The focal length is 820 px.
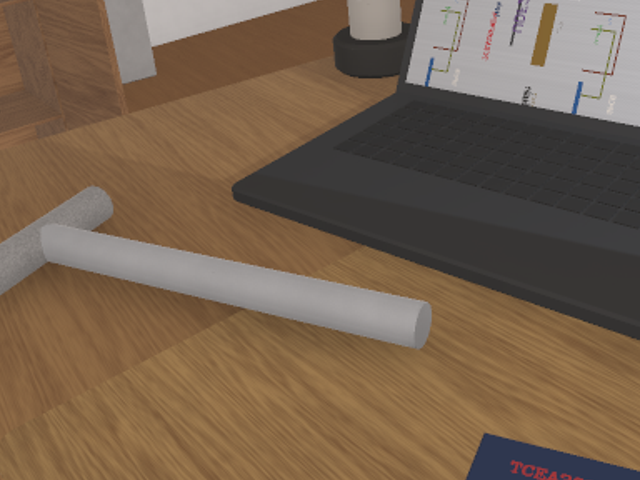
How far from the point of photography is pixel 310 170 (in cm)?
61.6

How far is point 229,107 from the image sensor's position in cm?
78.1

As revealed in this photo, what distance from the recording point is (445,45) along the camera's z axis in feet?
2.316

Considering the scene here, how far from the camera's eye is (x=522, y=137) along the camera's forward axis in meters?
0.626

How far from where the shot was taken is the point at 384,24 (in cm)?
79.7

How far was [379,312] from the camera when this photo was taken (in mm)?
440
